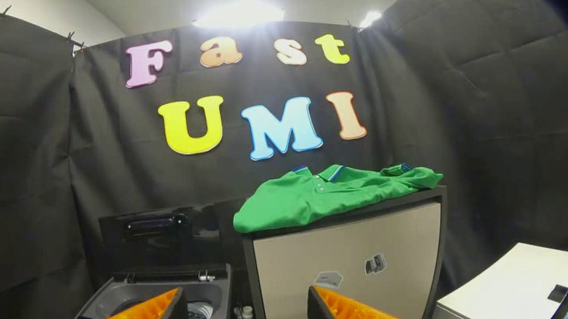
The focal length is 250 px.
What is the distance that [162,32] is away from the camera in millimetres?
1214

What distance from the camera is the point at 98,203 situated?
35.19 inches

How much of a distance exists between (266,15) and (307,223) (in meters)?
3.353

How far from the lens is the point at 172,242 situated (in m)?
0.629

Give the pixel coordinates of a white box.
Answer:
(512, 292)

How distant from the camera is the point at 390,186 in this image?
0.409 meters

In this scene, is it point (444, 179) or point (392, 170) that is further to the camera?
point (444, 179)

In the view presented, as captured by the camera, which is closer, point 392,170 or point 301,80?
point 392,170

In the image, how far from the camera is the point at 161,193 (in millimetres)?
1061

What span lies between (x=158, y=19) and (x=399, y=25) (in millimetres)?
2662

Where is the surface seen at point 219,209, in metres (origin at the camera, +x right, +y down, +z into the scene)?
(-0.293, 0.264, 1.116)

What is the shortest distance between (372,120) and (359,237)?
3.488 feet

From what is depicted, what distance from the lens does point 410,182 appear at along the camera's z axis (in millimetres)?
414

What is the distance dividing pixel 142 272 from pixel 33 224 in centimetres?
53.0

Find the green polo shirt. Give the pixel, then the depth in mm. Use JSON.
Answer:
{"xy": [325, 195], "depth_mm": 444}

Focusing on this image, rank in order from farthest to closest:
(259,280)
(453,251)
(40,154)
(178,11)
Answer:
(178,11), (453,251), (40,154), (259,280)

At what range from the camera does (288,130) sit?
48.88 inches

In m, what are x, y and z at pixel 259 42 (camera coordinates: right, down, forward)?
(-0.115, -0.794, 1.343)

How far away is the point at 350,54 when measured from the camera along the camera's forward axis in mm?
1418

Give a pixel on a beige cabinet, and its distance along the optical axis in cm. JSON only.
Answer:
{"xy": [353, 276], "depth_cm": 39.0}
